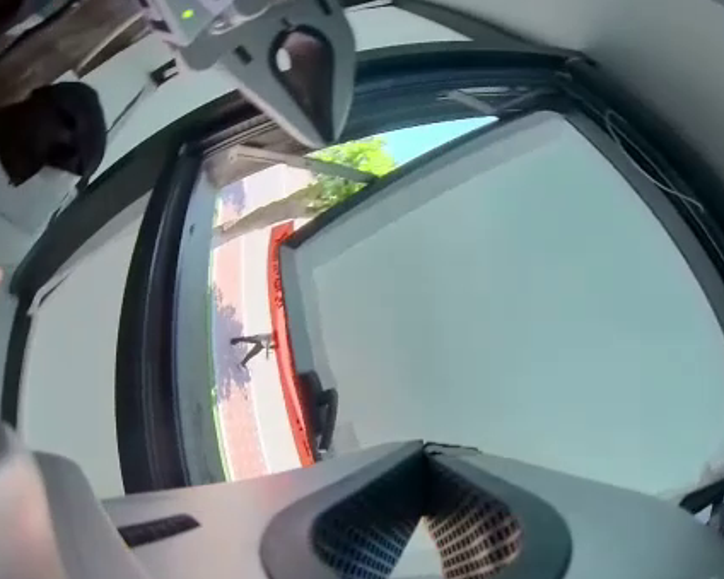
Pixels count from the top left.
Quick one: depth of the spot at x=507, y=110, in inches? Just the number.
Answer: 17.7
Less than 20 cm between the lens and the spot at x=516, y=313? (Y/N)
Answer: N
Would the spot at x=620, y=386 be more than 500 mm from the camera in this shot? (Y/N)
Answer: N
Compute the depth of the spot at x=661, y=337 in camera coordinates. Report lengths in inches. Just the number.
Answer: 8.9
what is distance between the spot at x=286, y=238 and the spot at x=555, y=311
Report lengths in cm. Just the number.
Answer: 62.2
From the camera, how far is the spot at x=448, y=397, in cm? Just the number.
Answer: 38.1
